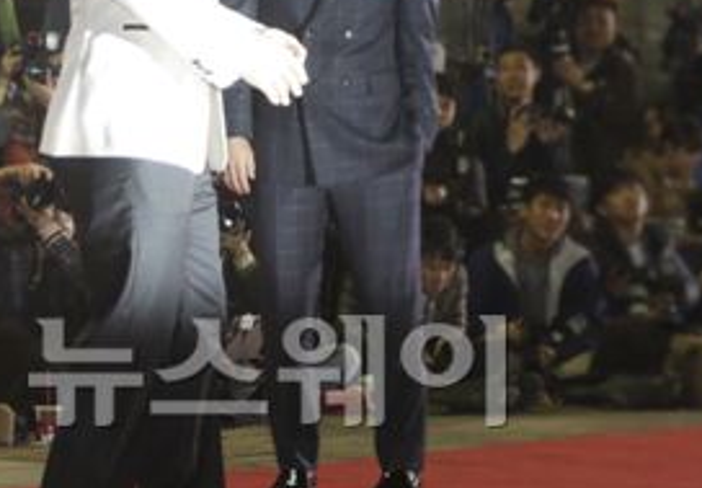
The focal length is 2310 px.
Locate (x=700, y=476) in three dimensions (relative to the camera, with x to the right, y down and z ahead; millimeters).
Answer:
(806, 534, 5395)

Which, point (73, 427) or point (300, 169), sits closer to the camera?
point (73, 427)

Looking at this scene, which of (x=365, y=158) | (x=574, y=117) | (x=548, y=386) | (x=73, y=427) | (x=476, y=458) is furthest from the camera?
(x=574, y=117)

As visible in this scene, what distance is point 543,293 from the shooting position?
26.3 feet

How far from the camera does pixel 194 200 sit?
338 centimetres

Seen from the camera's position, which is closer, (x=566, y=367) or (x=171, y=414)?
(x=171, y=414)

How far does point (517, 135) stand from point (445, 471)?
10.8ft

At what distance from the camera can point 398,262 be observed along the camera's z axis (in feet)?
15.3

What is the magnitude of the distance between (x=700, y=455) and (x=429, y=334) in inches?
55.7

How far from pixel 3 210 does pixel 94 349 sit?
12.1 ft

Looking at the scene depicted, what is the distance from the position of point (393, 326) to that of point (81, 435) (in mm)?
1404

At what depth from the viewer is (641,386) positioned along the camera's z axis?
26.2ft

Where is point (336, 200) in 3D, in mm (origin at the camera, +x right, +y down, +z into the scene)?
(-29, -89, 4664)

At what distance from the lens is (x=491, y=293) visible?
793 cm

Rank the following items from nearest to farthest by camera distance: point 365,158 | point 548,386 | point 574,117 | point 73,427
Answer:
point 73,427 → point 365,158 → point 548,386 → point 574,117

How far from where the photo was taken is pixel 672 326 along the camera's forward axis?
27.4 ft

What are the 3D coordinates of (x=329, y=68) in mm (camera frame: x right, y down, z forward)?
(-44, -355, 4669)

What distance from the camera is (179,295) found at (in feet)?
11.0

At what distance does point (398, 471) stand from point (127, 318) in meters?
1.42

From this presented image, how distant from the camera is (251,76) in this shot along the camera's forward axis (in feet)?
10.3

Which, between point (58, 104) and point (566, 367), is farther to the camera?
point (566, 367)

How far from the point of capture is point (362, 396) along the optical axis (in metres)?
6.06

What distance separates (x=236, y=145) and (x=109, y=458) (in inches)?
52.5
